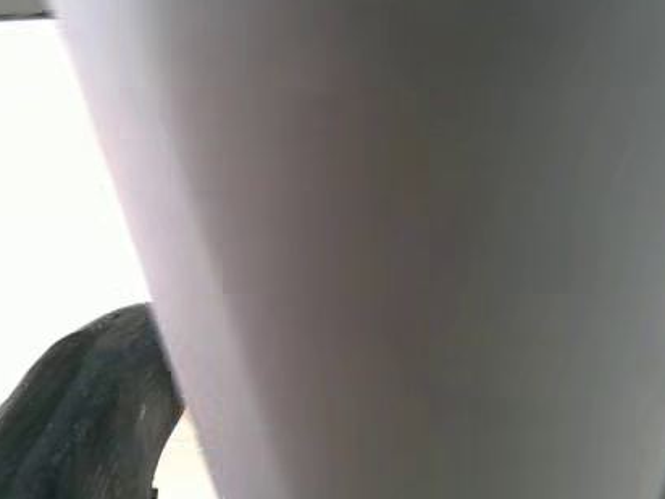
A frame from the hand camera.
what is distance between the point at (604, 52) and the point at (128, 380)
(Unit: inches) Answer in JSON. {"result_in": 2.2}
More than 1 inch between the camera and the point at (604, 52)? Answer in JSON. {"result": true}
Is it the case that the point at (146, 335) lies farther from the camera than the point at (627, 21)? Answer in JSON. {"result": true}
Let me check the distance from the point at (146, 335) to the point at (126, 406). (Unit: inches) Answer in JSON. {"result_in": 0.3}
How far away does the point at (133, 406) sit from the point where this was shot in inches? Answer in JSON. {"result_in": 2.7}
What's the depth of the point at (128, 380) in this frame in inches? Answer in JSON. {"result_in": 2.7}
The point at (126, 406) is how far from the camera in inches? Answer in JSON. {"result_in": 2.7}
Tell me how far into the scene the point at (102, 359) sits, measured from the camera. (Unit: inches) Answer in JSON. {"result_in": 2.7}
